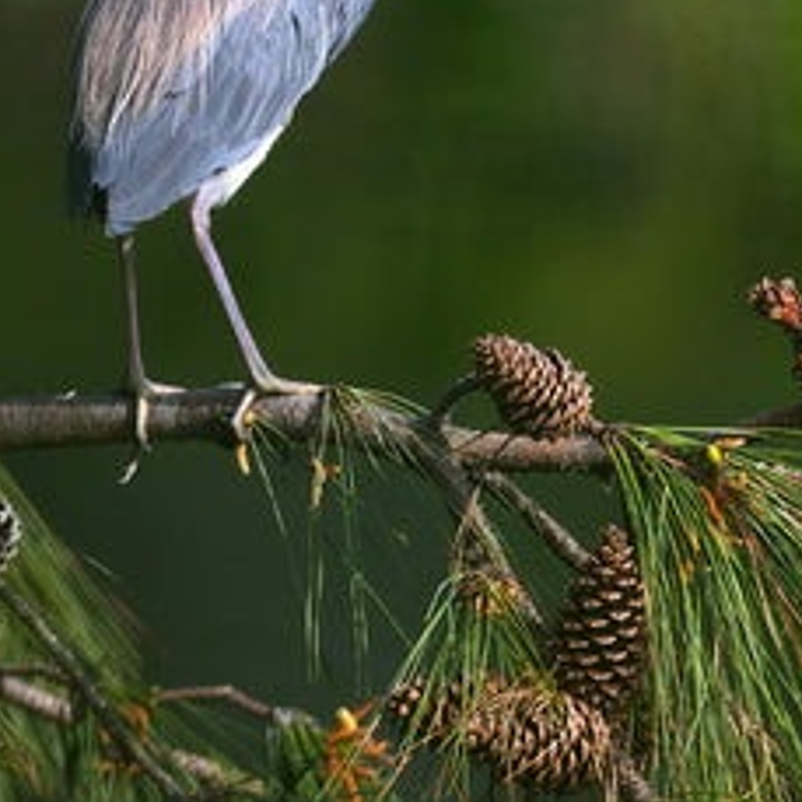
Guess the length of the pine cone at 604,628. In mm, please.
65 mm
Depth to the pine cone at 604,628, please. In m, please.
0.917 m
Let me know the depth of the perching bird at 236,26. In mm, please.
1171 mm
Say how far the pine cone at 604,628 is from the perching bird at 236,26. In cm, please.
38.7 cm
